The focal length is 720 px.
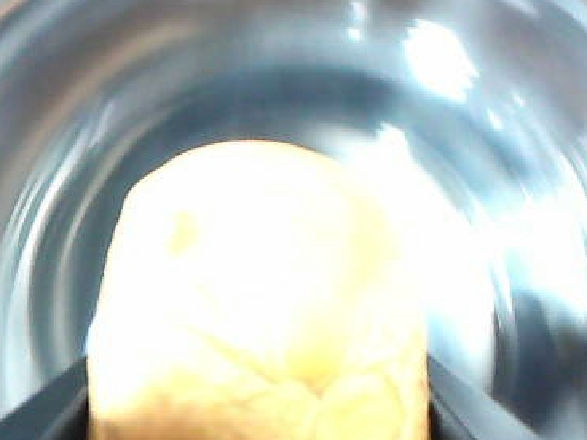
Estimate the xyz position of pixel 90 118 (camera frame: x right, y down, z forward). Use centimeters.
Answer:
(-5.8, -2.9, 20.1)

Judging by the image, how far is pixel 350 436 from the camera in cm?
8.6

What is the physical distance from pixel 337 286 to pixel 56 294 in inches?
5.17

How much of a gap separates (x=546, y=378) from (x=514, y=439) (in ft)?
0.422

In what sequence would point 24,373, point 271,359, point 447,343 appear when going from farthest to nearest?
point 447,343
point 24,373
point 271,359

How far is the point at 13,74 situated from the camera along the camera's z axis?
180 millimetres

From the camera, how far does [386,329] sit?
9.4cm

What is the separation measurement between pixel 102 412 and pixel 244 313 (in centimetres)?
2.2

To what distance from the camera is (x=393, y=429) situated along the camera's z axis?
89mm

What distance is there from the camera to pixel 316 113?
8.68 inches

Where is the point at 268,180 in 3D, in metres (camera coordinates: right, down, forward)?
(-0.003, -0.005, 0.096)

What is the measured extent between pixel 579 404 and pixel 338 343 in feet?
0.430

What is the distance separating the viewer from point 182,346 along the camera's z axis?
0.087 meters

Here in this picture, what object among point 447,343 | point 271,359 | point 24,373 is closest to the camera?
point 271,359

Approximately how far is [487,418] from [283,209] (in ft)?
0.115

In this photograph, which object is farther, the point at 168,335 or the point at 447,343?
the point at 447,343

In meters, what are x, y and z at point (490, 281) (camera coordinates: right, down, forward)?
(0.057, 0.018, 0.215)

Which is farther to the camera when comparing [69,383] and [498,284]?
[498,284]

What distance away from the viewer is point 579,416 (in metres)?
0.194

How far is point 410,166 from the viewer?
8.64 inches

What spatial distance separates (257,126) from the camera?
221 mm

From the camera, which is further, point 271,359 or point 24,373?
point 24,373
